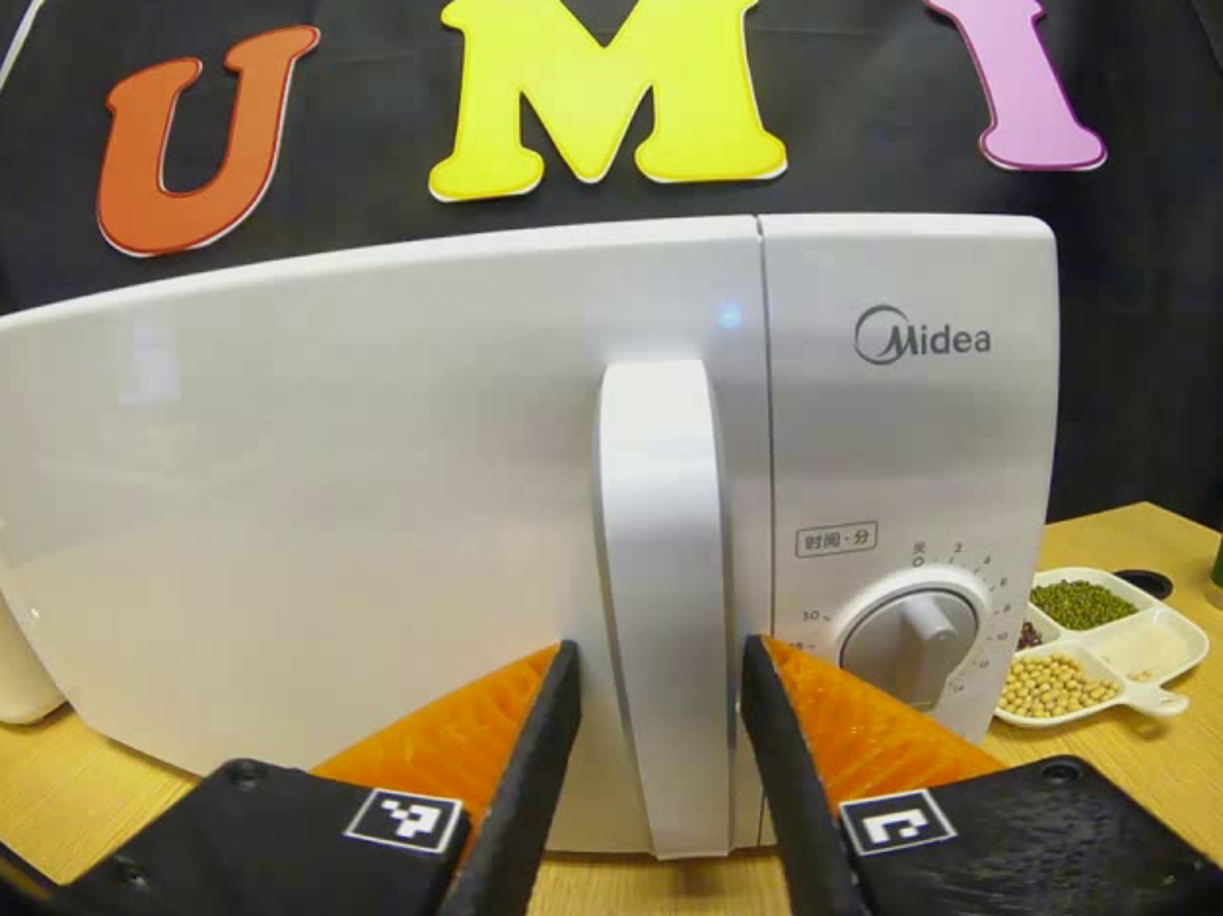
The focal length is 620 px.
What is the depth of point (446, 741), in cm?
8.6
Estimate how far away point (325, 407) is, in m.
0.115
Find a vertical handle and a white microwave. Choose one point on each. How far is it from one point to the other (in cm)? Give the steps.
Vertical handle: at (663, 512), depth ≈ 9.8 cm
White microwave: at (310, 493), depth ≈ 11.8 cm
Offset across the image ≈ 7.8 cm
Depth offset = 11.8 - 9.8 = 2.0 cm
Straight-line distance = √(offset across the image² + depth offset²) = √(7.8² + 2.0²) = 8.1 cm
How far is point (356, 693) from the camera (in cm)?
12.6
